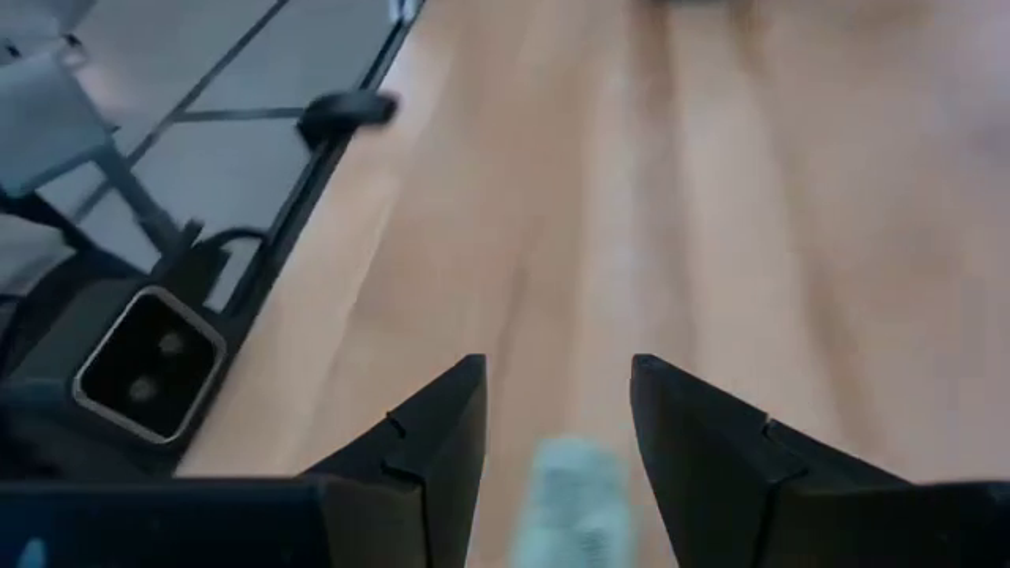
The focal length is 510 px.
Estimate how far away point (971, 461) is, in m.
0.144
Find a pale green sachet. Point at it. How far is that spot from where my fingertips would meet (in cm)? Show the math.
Where the fingertips would meet: at (557, 373), depth ≈ 10.9 cm
Pale green sachet: at (572, 489), depth ≈ 15.5 cm
Forward = object depth - fingertip depth = 15.5 - 10.9 = 4.6 cm
Right of the fingertips ≈ 0.9 cm
Down from the fingertips ≈ 4.4 cm
Straight-line distance = sqrt(forward^2 + right^2 + down^2) = sqrt(4.6^2 + 0.9^2 + 4.4^2) = 6.4 cm
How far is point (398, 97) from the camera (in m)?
0.315
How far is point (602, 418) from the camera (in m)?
0.168
